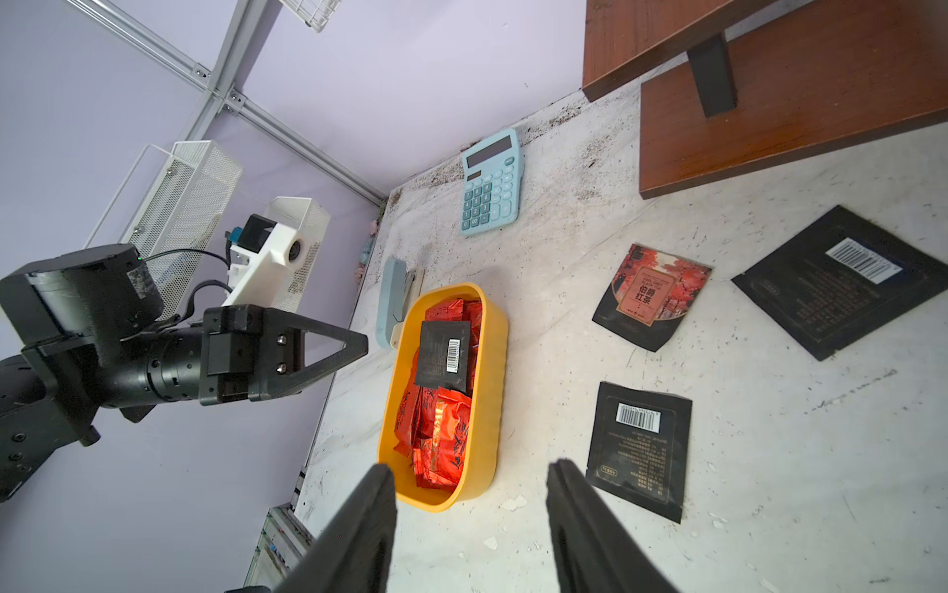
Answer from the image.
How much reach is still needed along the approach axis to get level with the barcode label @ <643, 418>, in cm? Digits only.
15.6
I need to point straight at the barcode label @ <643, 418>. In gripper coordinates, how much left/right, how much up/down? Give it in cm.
right 15.5; down 14.0
